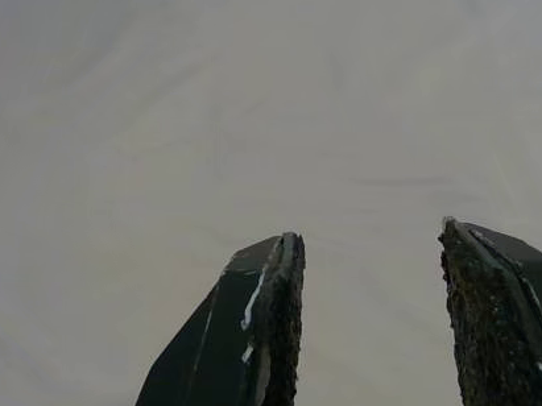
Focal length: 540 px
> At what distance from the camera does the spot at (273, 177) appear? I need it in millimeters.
Roughly 411 mm
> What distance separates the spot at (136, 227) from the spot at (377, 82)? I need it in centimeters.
Roughly 23.3 cm
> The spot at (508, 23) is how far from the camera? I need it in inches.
Roughly 19.5 in
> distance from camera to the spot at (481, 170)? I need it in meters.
Roughly 0.395 m
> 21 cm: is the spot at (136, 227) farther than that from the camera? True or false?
True
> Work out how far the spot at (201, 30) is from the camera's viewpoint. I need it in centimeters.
Roughly 52.3 cm
